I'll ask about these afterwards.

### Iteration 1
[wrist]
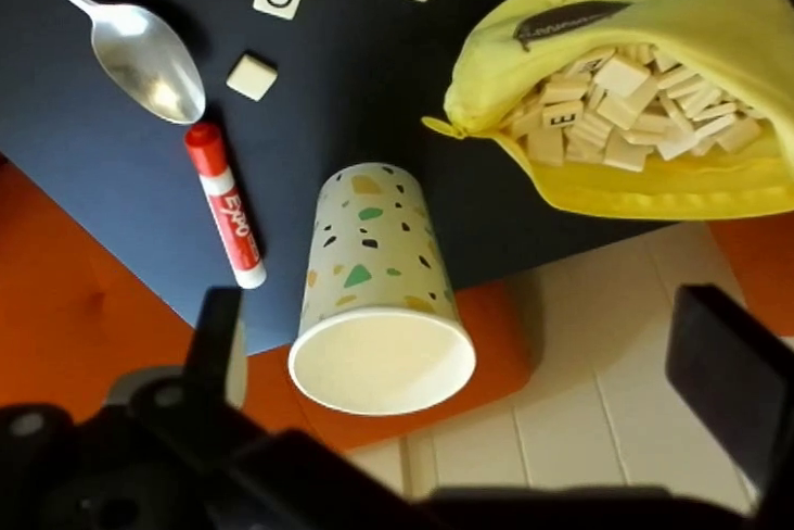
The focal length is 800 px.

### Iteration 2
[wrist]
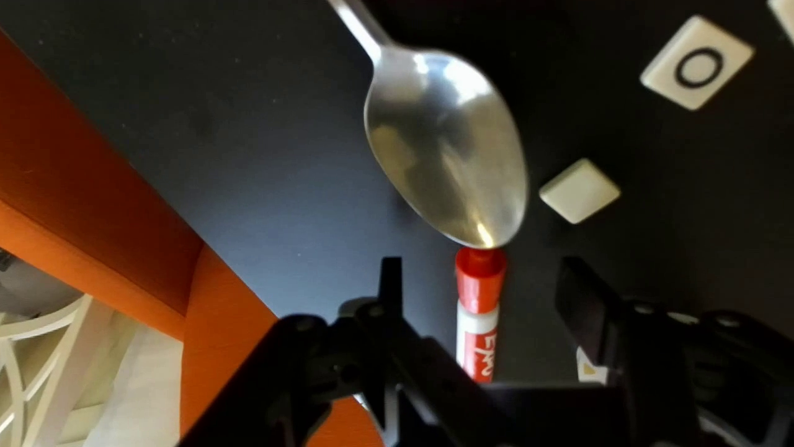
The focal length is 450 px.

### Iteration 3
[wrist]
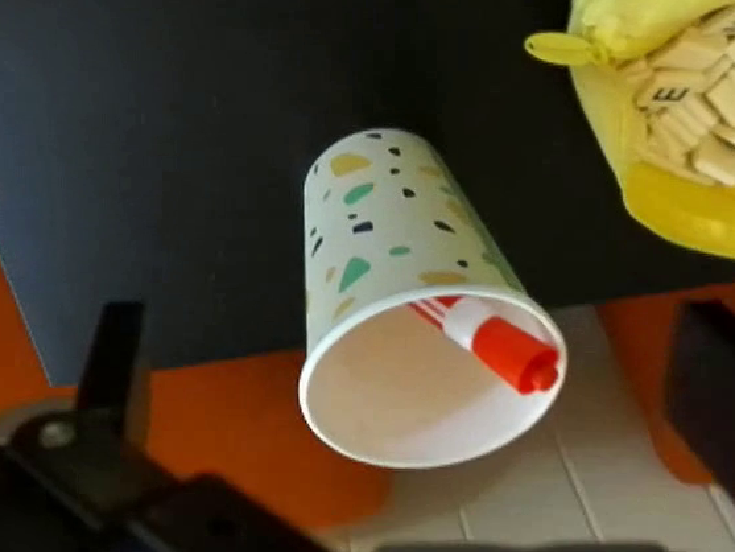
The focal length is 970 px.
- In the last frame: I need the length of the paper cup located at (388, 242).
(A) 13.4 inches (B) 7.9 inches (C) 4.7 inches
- C
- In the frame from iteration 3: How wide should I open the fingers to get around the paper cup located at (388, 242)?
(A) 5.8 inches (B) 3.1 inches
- B
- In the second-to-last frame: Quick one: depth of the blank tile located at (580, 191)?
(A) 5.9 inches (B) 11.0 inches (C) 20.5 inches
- A
